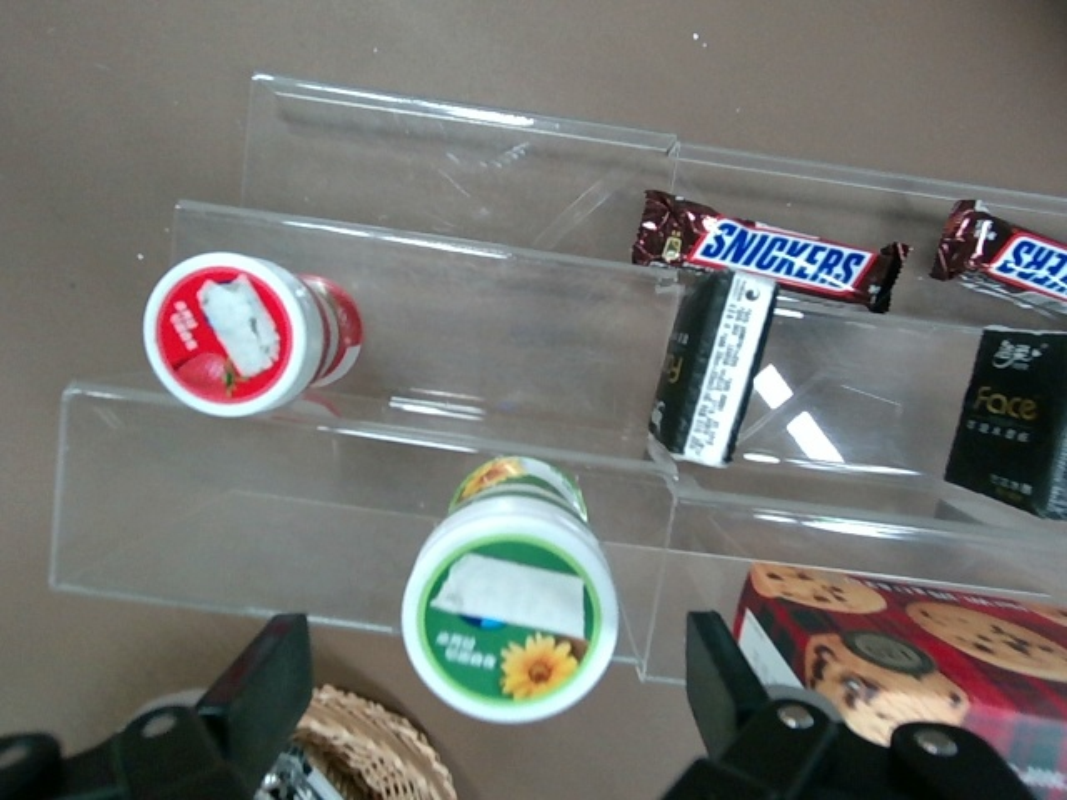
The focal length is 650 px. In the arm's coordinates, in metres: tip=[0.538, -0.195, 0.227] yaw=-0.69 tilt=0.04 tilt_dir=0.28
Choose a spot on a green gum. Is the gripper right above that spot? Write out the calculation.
Green gum: pixel (509, 607)
Going straight down, the gripper lands at: (501, 613)
Error right in the picture ~ 0.002 m
Error up in the picture ~ 0.002 m
Picture right, in the arm's axes = (cos(yaw), sin(yaw)) = (cos(-0.69), sin(-0.69)) = (0.771, -0.637)
Picture up, in the arm's axes = (-sin(yaw), cos(yaw)) = (0.637, 0.771)
Move = error right * picture right + error up * picture up = 0.002 * (0.771, -0.637) + 0.002 * (0.637, 0.771) = (0.003, 0.000) m
Goal = tip + move = (0.538, -0.195) + (0.003, 0.000) = (0.541, -0.195) m
Distance to move = sqrt(0.003**2 + 0.000**2) = 0.003 m
Lined up (within 0.02 m)? 0.003 < 0.02, so yes
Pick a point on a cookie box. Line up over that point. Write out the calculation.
Cookie box: pixel (899, 642)
Going straight down, the gripper lands at: (501, 613)
Error right in the picture ~ 0.118 m
Error up in the picture ~ -0.025 m
Picture right, in the arm's axes = (cos(yaw), sin(yaw)) = (cos(-0.69), sin(-0.69)) = (0.771, -0.637)
Picture up, in the arm's axes = (-sin(yaw), cos(yaw)) = (0.637, 0.771)
Move = error right * picture right + error up * picture up = 0.118 * (0.771, -0.637) + (-0.025) * (0.637, 0.771) = (0.075, -0.094) m
Goal = tip + move = (0.538, -0.195) + (0.075, -0.094) = (0.613, -0.289) m
Distance to move = sqrt(0.075**2 + (-0.094)**2) = 0.120 m
Lined up before the move (within 0.02 m)? 0.120 >= 0.02, so no
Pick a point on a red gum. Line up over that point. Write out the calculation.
Red gum: pixel (237, 329)
Going straight down, the gripper lands at: (501, 613)
Error right in the picture ~ -0.087 m
Error up in the picture ~ 0.073 m
Picture right, in the arm's axes = (cos(yaw), sin(yaw)) = (cos(-0.69), sin(-0.69)) = (0.771, -0.637)
Picture up, in the arm's axes = (-sin(yaw), cos(yaw)) = (0.637, 0.771)
Move = error right * picture right + error up * picture up = -0.087 * (0.771, -0.637) + 0.073 * (0.637, 0.771) = (-0.021, 0.112) m
Goal = tip + move = (0.538, -0.195) + (-0.021, 0.112) = (0.517, -0.083) m
Distance to move = sqrt((-0.021)**2 + 0.112**2) = 0.114 m
Lined up before the move (within 0.02 m)? 0.114 >= 0.02, so no
